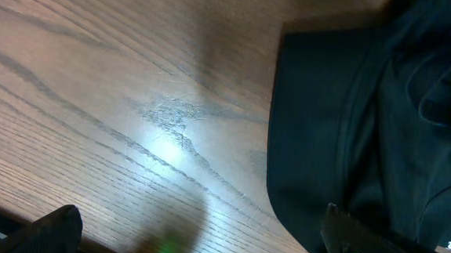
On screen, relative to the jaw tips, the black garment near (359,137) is higher.
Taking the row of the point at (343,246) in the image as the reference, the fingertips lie above it.
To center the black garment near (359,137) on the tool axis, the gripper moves 13.7 cm to the right and 3.2 cm down.
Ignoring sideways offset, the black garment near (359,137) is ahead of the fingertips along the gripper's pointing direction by 12.3 cm.
